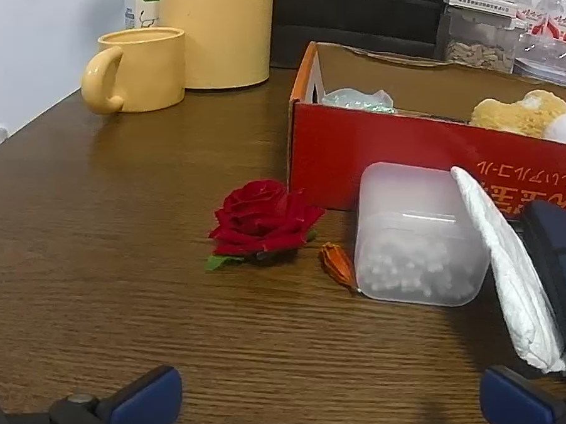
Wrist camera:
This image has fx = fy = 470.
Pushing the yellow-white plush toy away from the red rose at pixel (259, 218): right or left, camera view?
right
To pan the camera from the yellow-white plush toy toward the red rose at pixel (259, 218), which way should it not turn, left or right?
right
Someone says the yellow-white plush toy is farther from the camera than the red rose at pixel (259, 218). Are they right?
yes
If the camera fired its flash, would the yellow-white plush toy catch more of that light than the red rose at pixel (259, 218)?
no
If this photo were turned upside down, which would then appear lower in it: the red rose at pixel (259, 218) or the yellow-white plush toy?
the yellow-white plush toy
